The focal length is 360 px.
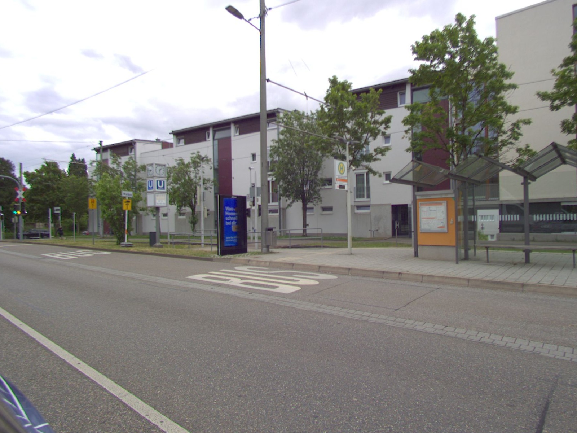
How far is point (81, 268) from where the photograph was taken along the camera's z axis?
14.2 metres

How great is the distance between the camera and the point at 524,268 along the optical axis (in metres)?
8.51

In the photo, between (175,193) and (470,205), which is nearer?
(470,205)

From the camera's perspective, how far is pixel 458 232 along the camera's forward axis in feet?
31.3

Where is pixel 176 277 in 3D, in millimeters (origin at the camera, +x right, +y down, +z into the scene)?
(-3303, 1744, 10708)

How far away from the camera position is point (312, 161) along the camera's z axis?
30.4m

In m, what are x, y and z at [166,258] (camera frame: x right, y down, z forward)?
(-5.24, 1.76, 15.58)

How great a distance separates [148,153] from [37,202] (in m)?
18.7

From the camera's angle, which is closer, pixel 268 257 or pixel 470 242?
pixel 470 242

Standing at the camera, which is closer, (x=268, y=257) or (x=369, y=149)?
(x=268, y=257)

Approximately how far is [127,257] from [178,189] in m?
17.5

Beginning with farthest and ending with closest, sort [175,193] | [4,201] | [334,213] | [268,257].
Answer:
1. [4,201]
2. [175,193]
3. [334,213]
4. [268,257]

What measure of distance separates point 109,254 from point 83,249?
4.68 meters

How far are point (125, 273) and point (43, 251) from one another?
14.5 m

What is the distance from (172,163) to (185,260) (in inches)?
1097

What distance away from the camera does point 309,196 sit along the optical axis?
1076 inches

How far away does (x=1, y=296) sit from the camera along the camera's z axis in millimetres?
8010

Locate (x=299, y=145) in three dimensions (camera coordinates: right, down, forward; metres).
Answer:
(0.86, -5.08, 26.64)

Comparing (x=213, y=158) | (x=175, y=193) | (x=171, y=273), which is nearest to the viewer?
(x=171, y=273)

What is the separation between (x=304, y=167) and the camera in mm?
26304

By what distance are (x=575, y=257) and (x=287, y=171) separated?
1976cm

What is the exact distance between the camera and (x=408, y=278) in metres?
8.40

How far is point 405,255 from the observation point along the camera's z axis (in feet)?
39.4
